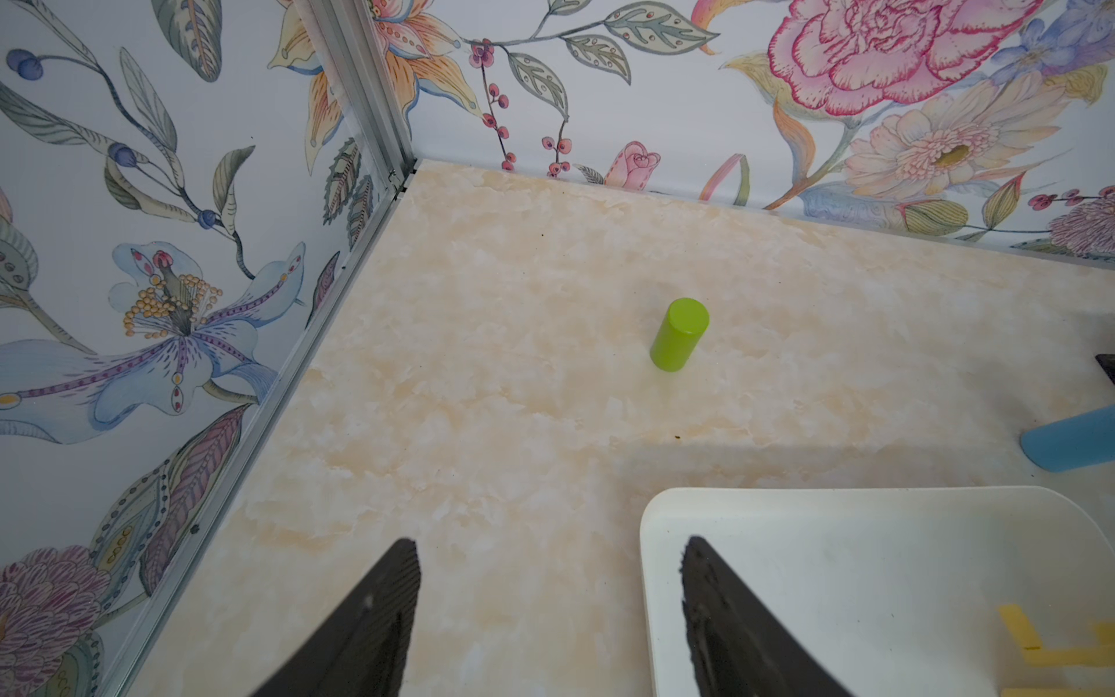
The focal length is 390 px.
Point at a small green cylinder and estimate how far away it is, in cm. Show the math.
Pixel: (683, 327)
Opposite edges: (662, 369), (696, 300)
Size in pixels = √((696 − 662)² + (369 − 300)²) = 77 px
True size ≈ 5.9 cm
Distance from the camera = focal length × true size ÷ size in pixels = 390 × 5.9 ÷ 77 = 29.9 cm
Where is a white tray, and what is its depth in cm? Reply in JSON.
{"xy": [884, 572], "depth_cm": 24.8}
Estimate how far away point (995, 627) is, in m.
0.235
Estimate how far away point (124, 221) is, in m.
0.235
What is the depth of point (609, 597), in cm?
24.4
